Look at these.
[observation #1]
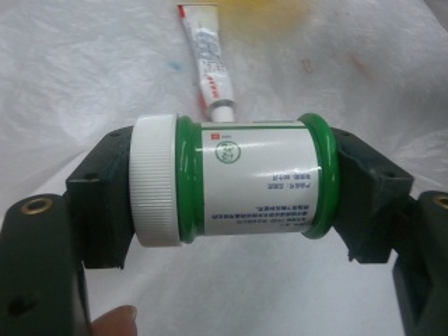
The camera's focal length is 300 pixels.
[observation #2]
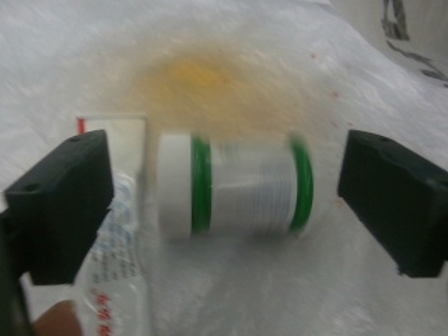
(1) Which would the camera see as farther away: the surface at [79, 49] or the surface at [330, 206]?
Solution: It's the surface at [79, 49].
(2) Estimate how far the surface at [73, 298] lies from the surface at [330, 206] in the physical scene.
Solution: Looks like 0.119 meters.
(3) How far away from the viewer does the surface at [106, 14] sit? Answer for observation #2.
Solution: I'd estimate 0.198 meters.
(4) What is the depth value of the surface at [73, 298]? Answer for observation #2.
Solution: The depth is 0.097 meters.
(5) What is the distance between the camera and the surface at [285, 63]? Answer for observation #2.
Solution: I'd say 0.208 meters.
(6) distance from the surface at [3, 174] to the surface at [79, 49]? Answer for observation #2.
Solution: 0.089 meters
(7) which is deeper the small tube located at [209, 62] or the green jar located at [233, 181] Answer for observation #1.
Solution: The small tube, by depth.
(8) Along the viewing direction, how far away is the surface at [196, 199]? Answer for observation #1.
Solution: It's roughly 0.077 meters from the lens.
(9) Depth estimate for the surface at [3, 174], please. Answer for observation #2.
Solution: 0.129 meters from the camera.
